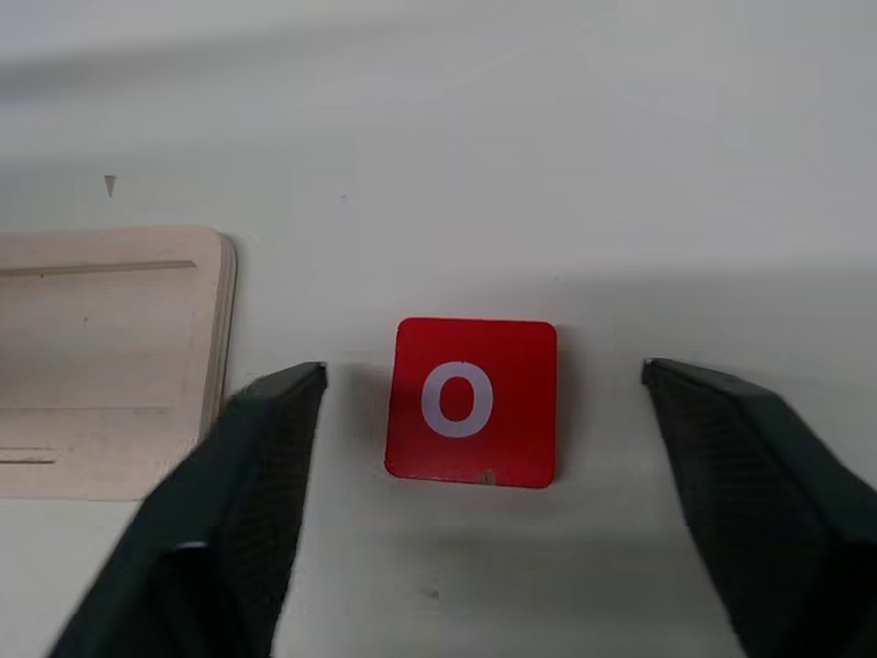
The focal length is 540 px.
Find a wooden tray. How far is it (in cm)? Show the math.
Pixel: (114, 315)
Edges: (117, 230), (117, 498)
Size in the image = 498 − 230 = 268 px
Real size ≈ 6.6 cm
Distance from the camera = focal length × real size / size in the image = 540 × 6.6 / 268 = 13.3 cm
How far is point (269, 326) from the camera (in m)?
0.128
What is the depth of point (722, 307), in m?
0.116
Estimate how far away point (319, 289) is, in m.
0.129
